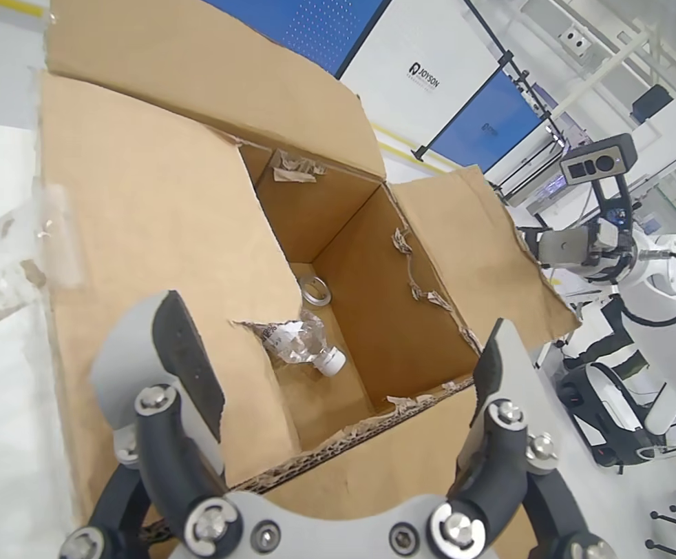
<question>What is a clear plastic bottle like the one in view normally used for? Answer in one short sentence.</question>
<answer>It is normally used to hold drinks such as water.</answer>
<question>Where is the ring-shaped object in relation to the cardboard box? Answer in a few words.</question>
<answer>Inside the cardboard box</answer>
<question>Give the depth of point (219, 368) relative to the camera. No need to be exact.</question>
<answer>14 centimeters</answer>
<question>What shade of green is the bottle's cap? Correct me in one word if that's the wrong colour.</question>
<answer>White</answer>
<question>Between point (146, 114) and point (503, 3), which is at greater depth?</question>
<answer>Point (503, 3)</answer>
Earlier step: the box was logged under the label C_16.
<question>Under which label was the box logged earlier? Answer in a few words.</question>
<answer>Label C_16</answer>
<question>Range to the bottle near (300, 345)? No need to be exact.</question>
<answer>33 centimeters</answer>
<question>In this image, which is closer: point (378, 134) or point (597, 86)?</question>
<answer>Point (378, 134)</answer>
